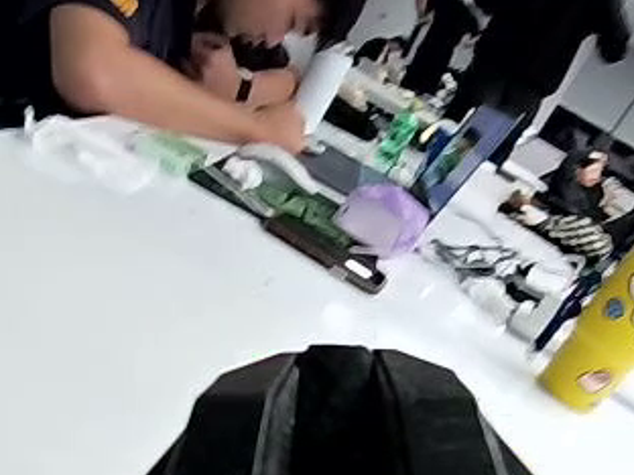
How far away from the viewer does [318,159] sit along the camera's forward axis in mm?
1079

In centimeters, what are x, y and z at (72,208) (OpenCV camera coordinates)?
(-18.8, -2.1, 48.5)

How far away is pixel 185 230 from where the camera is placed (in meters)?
0.56

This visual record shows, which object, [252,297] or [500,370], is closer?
[252,297]

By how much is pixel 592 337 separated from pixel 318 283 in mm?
289

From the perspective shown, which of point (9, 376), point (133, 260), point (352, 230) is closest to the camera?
point (9, 376)

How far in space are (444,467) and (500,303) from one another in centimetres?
79.3

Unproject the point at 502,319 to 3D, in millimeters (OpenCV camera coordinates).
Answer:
(249, 110, 807)

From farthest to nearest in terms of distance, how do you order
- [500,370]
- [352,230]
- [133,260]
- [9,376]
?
[352,230]
[500,370]
[133,260]
[9,376]

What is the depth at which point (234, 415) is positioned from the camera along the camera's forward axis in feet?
0.24

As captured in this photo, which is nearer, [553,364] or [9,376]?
[9,376]

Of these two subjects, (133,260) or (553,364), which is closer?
(133,260)

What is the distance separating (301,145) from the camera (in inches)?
39.44

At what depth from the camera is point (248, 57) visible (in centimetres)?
118.9

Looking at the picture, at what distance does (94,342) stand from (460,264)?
66.4cm

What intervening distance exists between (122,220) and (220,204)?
0.17 meters

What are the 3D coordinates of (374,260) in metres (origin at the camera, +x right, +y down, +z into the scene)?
(0.070, 0.029, 0.738)

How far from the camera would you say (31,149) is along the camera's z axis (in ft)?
1.79

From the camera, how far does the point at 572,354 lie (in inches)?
24.87

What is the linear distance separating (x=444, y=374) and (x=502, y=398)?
1.712ft

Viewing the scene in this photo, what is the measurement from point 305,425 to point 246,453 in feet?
0.05

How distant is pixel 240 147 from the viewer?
893 mm

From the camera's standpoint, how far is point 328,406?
8.1 centimetres
